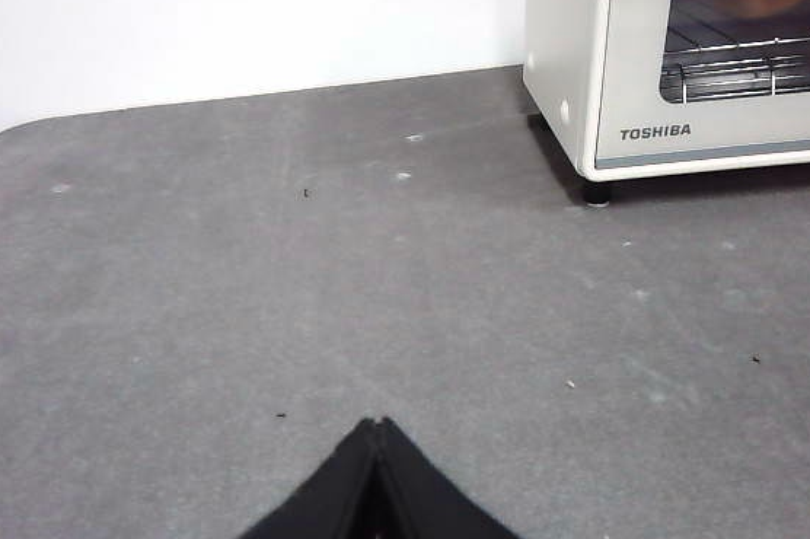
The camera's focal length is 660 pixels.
Please estimate the fingertips' distance from the oven located at [673, 64]. [centimetres] Roughly is fine. Say it as you would aloud.
Answer: Thirty-four centimetres.
